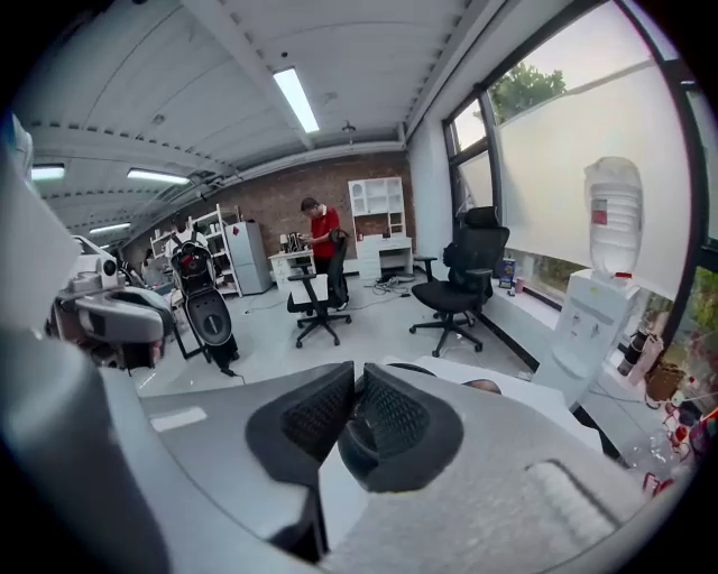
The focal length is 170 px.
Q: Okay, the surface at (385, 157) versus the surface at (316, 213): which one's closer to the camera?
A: surface at (316, 213)
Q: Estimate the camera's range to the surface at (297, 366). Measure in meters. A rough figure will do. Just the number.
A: 1.3
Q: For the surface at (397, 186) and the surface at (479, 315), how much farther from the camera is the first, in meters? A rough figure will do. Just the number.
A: 1.3
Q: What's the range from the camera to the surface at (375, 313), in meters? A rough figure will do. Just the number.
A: 2.0
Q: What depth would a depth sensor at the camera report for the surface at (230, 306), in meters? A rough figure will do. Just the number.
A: 2.7
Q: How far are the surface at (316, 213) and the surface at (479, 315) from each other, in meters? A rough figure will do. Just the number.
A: 2.1
